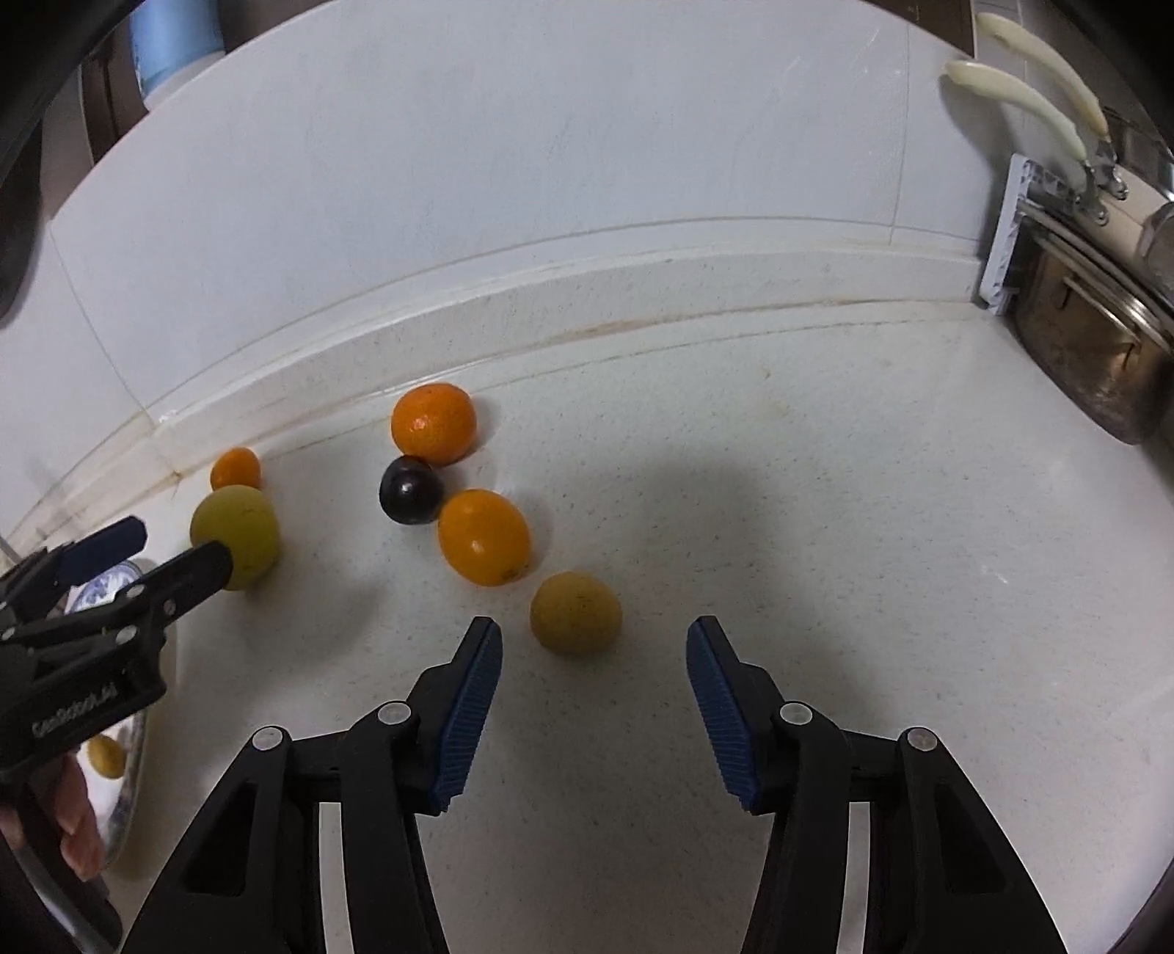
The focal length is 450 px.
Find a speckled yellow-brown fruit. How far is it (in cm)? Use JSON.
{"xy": [577, 617], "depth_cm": 13.3}
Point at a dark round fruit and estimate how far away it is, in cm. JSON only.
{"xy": [409, 488], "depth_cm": 17.1}
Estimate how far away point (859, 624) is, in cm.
13.9
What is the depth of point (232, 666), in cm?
14.8
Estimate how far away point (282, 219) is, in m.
0.17
